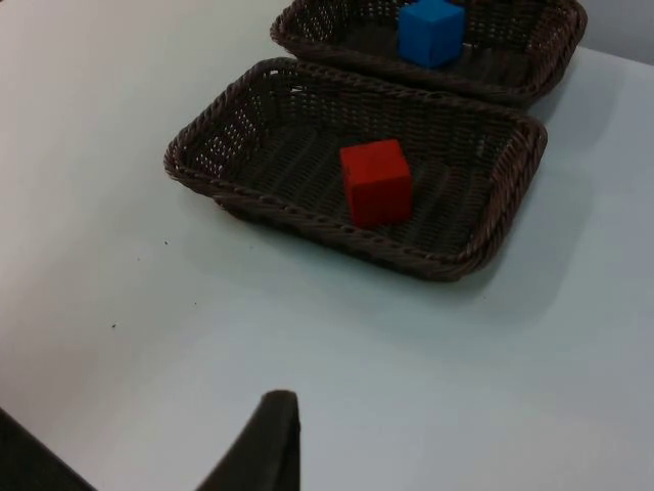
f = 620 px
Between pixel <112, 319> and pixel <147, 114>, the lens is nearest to pixel <112, 319>.
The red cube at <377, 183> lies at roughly 49.5 cm from the camera.
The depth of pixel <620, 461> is 39.5 cm.
